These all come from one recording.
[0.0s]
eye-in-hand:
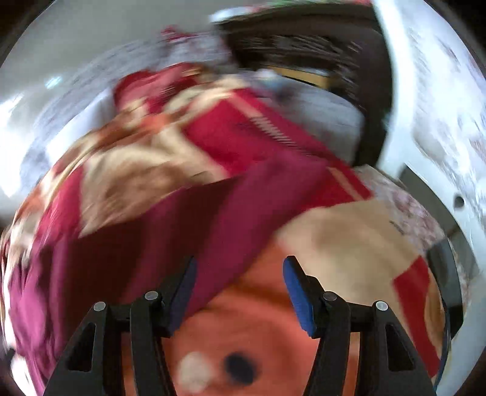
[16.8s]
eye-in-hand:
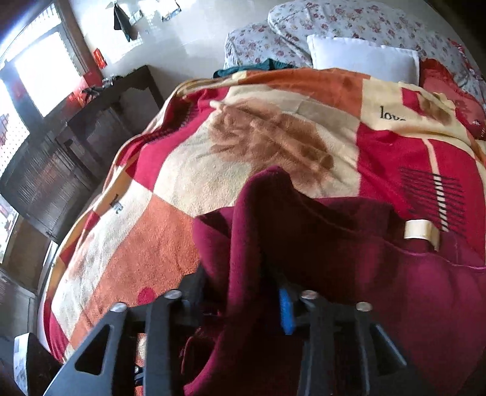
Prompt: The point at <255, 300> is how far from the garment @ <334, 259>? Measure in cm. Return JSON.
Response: {"answer_cm": 6.0}

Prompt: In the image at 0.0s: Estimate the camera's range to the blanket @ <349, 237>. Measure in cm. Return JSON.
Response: {"answer_cm": 14.2}

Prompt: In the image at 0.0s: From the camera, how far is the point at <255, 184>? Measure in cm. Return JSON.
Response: {"answer_cm": 20.0}

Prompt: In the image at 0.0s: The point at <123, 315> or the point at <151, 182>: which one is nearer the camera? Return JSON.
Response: {"answer": "point at <123, 315>"}

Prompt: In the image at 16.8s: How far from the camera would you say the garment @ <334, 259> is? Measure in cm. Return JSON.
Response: {"answer_cm": 10.9}

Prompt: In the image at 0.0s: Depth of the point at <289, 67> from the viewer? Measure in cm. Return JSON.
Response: {"answer_cm": 66.3}

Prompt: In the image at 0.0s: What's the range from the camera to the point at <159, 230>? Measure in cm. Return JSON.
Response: {"answer_cm": 16.3}

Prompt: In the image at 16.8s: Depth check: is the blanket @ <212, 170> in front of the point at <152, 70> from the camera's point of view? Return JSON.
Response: {"answer": true}

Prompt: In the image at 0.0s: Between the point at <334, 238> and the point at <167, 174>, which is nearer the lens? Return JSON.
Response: {"answer": "point at <334, 238>"}

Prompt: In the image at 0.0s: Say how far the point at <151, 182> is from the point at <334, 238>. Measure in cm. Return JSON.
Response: {"answer_cm": 25.8}

